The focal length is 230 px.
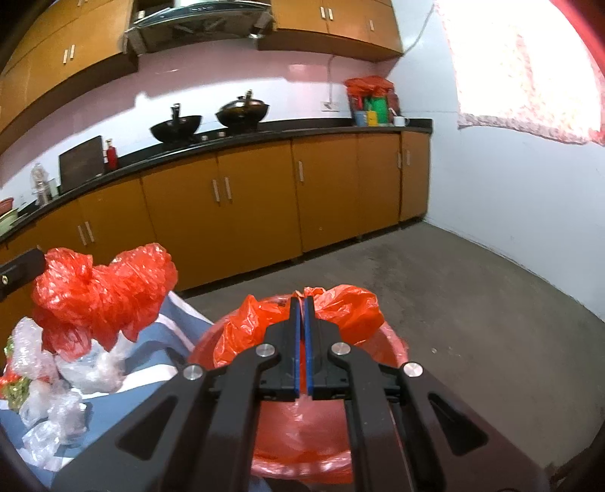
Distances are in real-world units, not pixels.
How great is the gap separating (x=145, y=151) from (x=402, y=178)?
1767 mm

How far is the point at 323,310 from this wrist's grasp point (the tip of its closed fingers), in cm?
1.2

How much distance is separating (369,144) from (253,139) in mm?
695

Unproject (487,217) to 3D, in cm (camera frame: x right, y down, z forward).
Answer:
(128.2, -20.6, 120.3)

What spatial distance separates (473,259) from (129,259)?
1.63m

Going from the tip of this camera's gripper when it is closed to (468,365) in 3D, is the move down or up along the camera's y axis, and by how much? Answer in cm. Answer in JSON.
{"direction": "down", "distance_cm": 40.1}

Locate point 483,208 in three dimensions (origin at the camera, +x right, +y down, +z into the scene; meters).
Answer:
(1.258, -0.269, 1.218)

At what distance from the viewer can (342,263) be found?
1.36m

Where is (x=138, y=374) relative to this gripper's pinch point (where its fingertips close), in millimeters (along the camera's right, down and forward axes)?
(-220, 135, 93)

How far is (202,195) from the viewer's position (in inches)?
39.41

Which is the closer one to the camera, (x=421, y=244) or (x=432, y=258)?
(x=432, y=258)

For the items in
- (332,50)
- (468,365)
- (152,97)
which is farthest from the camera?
(332,50)

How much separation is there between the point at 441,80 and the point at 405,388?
1930 mm

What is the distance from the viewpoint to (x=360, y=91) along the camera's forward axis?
4.892 ft

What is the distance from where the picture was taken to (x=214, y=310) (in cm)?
107.8

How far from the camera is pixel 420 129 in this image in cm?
136.2

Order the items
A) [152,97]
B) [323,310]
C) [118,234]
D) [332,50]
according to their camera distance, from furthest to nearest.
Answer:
1. [332,50]
2. [152,97]
3. [118,234]
4. [323,310]

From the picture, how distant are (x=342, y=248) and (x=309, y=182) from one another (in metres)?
0.51

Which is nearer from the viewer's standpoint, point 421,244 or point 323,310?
point 323,310

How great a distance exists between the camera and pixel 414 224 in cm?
171.5

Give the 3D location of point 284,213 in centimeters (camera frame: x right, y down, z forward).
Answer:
(-8.4, -18.0, 121.6)

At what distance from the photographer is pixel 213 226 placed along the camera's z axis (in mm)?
1081

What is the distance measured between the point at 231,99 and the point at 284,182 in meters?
0.81

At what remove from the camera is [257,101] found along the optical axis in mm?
1084

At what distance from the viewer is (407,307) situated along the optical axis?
96.1cm

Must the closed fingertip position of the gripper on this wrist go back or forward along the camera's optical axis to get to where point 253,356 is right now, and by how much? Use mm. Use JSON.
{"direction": "back", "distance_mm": 54}
